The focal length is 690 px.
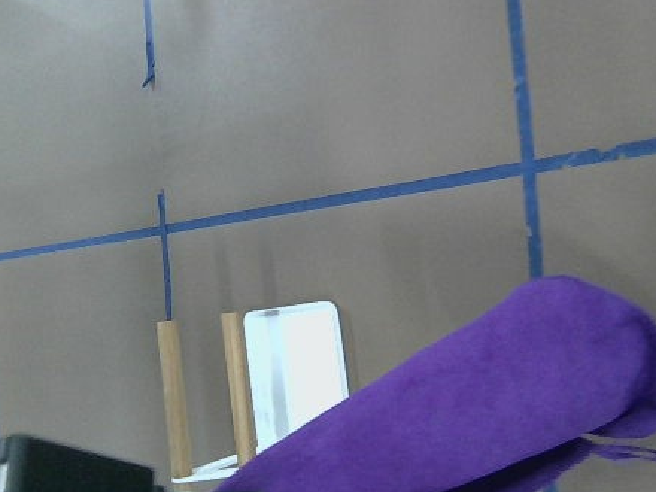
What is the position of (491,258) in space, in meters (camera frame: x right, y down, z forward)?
(0.119, 0.009, 0.502)

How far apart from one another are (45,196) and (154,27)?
278 millimetres

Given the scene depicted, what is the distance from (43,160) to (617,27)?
69.5 centimetres

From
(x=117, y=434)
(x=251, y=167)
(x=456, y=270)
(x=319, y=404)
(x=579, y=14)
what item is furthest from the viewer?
(x=117, y=434)

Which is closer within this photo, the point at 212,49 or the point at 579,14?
the point at 579,14

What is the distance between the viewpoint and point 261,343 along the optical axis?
0.642 m

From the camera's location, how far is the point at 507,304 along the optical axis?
40.6 centimetres

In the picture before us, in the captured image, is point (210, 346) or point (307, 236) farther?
point (210, 346)

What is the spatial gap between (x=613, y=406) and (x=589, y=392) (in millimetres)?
22

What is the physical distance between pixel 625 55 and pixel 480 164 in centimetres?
11.7

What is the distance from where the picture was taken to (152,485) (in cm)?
29.8

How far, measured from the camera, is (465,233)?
20.28 inches

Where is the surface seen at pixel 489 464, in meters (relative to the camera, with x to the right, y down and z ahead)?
(0.086, 0.116, 0.362)

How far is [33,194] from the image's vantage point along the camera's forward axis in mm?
896

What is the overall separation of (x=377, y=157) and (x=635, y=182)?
201mm

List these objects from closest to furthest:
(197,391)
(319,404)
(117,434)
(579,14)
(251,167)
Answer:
(579,14)
(319,404)
(251,167)
(197,391)
(117,434)

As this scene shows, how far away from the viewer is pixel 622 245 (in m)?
0.446

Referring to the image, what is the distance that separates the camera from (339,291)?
58.9 centimetres

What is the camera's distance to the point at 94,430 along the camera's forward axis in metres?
0.821

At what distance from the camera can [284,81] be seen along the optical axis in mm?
627

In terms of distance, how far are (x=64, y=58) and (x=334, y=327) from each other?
0.509 metres

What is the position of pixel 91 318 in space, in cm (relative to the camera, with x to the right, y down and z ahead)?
(-28.2, 8.6, 82.0)

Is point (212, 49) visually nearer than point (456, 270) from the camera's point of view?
No
